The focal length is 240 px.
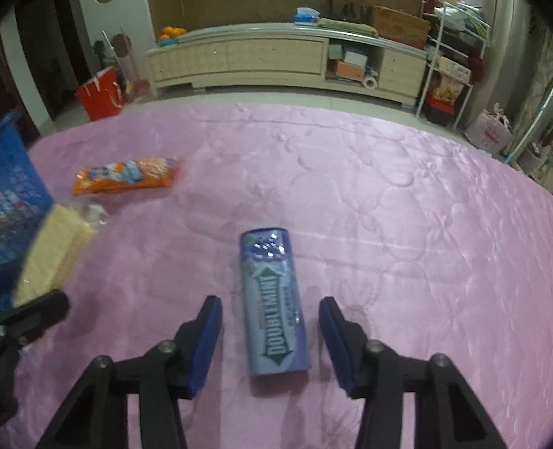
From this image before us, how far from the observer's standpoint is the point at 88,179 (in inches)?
6.22

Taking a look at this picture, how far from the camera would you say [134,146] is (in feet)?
0.753

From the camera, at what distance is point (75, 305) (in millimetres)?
120

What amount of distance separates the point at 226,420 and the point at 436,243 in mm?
182

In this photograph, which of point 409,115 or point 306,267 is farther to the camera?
point 409,115

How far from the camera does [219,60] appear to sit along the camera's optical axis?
1.129 m

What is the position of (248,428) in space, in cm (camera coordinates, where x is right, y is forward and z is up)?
(-1.4, 8.6, -10.3)

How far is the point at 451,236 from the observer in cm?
15.3

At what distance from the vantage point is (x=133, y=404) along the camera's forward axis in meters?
0.087

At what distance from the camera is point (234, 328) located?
12.0 centimetres

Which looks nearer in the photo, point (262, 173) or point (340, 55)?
point (262, 173)

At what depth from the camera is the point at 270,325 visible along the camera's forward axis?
0.332 feet

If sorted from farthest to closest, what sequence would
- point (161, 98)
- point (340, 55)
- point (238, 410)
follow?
point (161, 98)
point (340, 55)
point (238, 410)

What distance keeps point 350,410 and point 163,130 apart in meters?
0.314

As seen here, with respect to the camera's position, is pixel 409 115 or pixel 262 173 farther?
pixel 409 115

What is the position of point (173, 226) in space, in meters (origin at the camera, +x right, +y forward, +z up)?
(-0.075, 0.161, 0.000)

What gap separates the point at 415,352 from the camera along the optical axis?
106 millimetres

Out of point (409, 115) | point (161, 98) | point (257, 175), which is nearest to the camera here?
point (257, 175)

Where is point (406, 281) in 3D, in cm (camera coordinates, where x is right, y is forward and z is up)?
(8.4, 13.4, -3.5)

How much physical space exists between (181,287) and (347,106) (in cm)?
130.9

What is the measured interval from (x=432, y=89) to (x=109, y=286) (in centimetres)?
160.7

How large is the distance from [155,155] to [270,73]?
1.266 meters

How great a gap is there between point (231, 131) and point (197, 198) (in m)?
0.096
